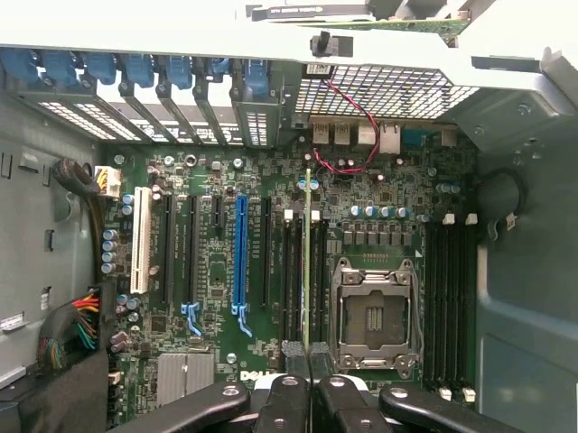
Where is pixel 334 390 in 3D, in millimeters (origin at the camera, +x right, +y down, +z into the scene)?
(13, 46, 96)

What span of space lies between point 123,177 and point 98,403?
176 mm

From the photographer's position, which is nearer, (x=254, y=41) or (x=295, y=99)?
(x=254, y=41)

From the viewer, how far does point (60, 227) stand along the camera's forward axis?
249 mm

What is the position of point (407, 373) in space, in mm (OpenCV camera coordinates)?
(103, 132, 304)

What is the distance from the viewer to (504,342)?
10.88 inches

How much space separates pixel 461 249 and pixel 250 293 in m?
0.188

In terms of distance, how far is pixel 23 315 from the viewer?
214 millimetres

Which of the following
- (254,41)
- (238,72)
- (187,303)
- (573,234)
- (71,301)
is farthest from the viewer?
(187,303)

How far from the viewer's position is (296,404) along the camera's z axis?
0.284 ft

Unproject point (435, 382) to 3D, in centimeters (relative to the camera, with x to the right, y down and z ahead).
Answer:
(12.6, 13.8, 30.2)

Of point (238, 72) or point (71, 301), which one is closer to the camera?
point (238, 72)

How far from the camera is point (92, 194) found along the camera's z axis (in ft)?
0.830

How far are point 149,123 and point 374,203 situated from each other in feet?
0.627

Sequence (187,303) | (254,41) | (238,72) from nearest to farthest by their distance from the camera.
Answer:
(254,41)
(238,72)
(187,303)

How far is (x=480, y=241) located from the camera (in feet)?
1.022

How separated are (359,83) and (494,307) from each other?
0.703 ft

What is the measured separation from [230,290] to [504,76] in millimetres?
240

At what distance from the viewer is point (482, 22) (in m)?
0.244

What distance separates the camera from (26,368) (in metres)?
0.214

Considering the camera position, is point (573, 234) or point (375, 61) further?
point (573, 234)

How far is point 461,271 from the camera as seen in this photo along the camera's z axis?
311mm

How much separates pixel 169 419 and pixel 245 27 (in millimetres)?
153
